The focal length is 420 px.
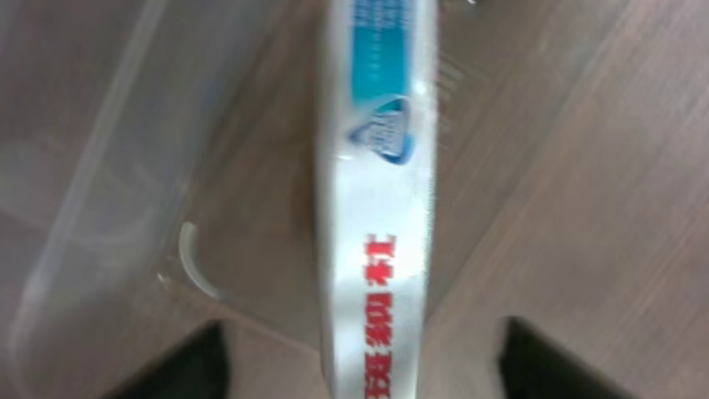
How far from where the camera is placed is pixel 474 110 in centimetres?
15.6

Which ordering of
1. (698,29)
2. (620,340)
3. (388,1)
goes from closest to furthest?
1. (388,1)
2. (698,29)
3. (620,340)

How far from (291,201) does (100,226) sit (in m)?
0.076

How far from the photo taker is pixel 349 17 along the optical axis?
97mm

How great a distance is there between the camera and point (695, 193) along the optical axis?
162 millimetres

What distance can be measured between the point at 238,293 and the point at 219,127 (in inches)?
2.61

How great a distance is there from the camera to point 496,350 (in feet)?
0.577

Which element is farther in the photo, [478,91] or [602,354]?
[602,354]

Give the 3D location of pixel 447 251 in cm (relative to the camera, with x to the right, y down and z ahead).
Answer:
(3.7, 2.1, 16.7)

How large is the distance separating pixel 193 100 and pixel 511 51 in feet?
0.392

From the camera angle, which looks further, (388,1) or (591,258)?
(591,258)

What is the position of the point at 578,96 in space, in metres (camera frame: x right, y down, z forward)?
(0.085, -0.039, 0.155)

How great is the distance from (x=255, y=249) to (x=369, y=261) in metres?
0.072

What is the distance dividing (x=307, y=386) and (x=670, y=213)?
6.53 inches

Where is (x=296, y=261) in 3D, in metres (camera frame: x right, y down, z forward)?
(-0.023, 0.024, 0.169)

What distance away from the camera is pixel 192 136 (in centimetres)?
16.0

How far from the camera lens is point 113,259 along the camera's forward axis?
6.71 inches

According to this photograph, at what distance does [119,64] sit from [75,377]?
0.431 feet

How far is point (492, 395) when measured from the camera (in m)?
0.180

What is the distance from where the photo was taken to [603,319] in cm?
17.3

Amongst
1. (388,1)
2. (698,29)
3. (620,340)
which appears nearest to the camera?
(388,1)

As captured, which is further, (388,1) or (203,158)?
(203,158)

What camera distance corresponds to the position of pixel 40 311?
6.91 inches
